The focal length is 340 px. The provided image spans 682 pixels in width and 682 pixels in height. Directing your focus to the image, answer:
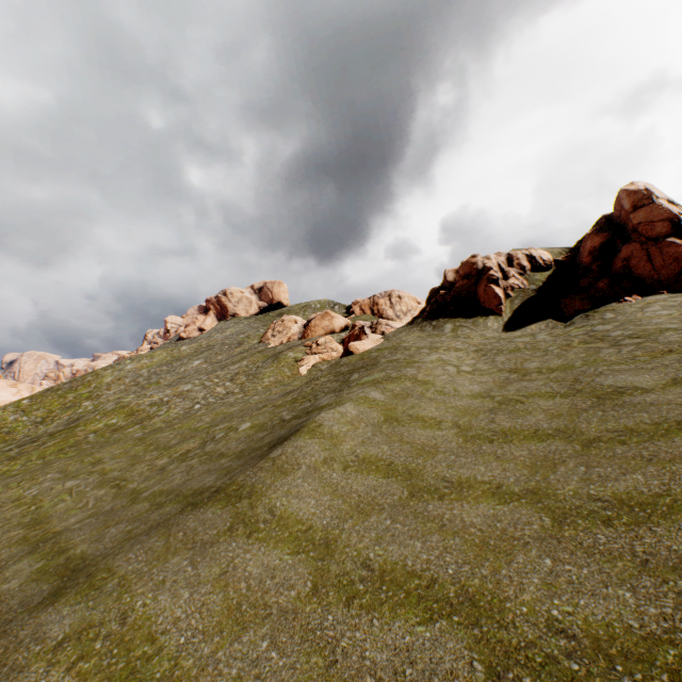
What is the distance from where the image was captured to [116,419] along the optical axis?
127 ft

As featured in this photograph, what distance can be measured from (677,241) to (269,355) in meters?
47.5

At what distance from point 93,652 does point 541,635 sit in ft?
21.6

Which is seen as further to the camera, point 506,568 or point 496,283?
point 496,283

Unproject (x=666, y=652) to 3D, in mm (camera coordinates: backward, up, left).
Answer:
(-3414, -3121, -3259)

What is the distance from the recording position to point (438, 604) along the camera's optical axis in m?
4.89

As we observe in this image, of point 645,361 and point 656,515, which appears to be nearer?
point 656,515

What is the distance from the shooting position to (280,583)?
6.09m

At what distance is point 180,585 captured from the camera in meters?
6.45

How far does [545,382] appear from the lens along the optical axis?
1349 cm

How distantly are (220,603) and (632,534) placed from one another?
6.73m

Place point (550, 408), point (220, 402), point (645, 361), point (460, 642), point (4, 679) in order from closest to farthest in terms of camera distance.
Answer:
1. point (460, 642)
2. point (4, 679)
3. point (550, 408)
4. point (645, 361)
5. point (220, 402)

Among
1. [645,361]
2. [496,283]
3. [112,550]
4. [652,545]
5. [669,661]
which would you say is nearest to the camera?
[669,661]

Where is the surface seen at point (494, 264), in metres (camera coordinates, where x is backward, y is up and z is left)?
(-27.78, 6.21, -12.54)

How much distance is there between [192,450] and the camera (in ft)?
64.4

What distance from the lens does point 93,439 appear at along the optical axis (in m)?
33.4

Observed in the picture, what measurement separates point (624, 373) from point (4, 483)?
34.1 meters

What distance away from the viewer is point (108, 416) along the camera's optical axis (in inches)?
1583

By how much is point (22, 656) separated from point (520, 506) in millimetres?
8972

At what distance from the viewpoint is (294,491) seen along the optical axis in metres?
8.88

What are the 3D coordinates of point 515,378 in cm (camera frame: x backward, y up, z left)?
(-1488, -165, -760)

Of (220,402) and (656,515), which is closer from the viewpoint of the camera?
(656,515)

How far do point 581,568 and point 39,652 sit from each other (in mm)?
8556
